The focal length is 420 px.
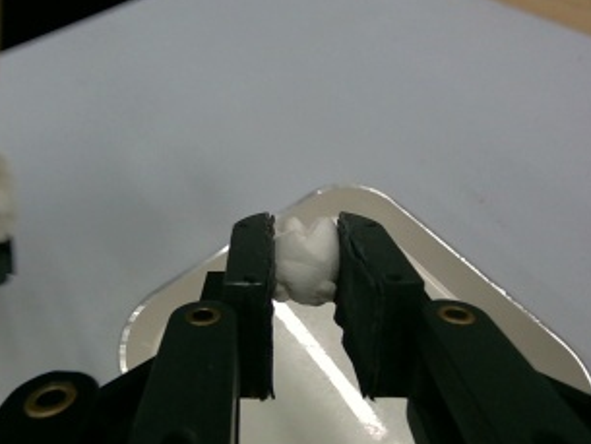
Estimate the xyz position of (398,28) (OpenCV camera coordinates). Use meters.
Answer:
(0.082, -0.156, 0.343)

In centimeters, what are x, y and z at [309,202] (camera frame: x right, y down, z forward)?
(0.7, -1.0, 22.1)

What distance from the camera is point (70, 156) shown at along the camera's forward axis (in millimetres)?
281

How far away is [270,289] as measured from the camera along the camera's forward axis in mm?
79

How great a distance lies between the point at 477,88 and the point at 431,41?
0.206 feet

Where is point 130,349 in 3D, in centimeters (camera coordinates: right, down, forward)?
(-7.3, 5.7, 18.2)

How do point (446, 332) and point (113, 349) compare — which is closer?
point (446, 332)

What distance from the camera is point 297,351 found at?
0.19m

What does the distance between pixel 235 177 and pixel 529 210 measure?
0.16 metres

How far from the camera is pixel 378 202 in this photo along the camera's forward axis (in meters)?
0.22

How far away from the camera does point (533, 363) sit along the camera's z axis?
17.6 cm

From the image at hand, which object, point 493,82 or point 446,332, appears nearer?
point 446,332

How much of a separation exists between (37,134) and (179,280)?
0.19 meters

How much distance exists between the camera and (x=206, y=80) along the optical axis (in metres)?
0.32

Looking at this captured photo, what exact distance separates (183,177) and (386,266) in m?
0.21

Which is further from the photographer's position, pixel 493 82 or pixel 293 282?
pixel 493 82

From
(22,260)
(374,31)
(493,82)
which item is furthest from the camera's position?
(374,31)

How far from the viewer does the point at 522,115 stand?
271 mm

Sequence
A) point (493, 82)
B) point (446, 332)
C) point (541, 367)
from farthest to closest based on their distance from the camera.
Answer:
point (493, 82) > point (541, 367) > point (446, 332)

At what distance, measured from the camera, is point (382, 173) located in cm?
25.1

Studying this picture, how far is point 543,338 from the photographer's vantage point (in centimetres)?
17.2

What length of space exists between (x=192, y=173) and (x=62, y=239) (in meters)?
0.09
